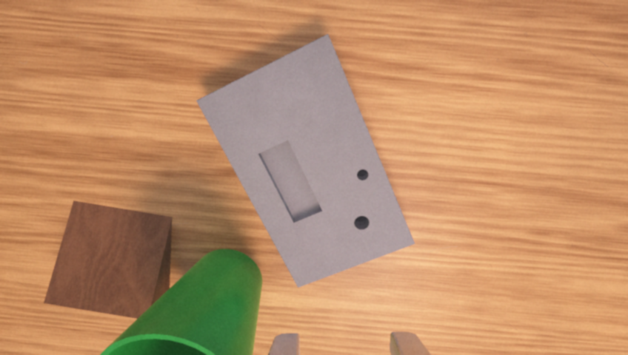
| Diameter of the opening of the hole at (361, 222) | 11 millimetres |
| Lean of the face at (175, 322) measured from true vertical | 7 degrees |
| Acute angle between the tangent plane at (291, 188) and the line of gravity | 90 degrees |
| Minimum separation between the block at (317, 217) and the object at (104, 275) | 77 millimetres |
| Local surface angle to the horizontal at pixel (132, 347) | 83 degrees |
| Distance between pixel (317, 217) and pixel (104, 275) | 181 millimetres |
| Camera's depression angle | 74 degrees |
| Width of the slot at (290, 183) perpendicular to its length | 23 millimetres |
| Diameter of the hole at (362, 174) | 8 millimetres |
